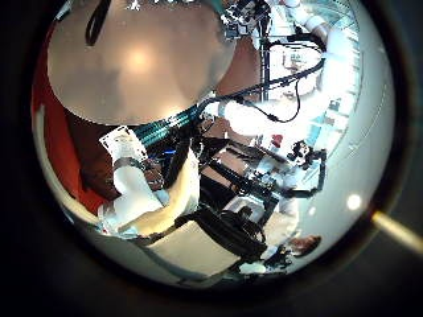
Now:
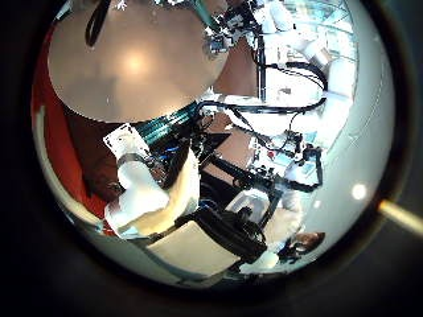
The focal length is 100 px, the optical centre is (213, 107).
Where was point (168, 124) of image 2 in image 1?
[167, 127]
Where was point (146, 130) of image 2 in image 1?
[143, 132]
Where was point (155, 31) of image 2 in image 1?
[156, 30]
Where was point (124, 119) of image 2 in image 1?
[121, 121]
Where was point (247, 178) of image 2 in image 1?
[244, 185]
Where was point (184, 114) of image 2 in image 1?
[184, 116]
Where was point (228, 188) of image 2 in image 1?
[224, 192]
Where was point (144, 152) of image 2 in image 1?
[141, 154]
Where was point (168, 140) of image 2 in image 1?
[166, 143]
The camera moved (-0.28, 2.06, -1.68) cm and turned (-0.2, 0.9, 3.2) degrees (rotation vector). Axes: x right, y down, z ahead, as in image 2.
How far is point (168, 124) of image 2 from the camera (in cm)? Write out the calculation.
Match in image 1: (167, 127)
Lens distortion: small
Corrected for the turn = (167, 127) rotated by (0.2, -0.9, -3.2) degrees = (166, 129)
Parallax in y = 129 - 124 = 5 px, too small to triangulate
Depth by eye ~ 43.7 cm
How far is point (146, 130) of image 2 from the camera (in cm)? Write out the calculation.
Match in image 1: (143, 132)
Lens distortion: too large to triangulate
Depth by eye ~ 36.0 cm
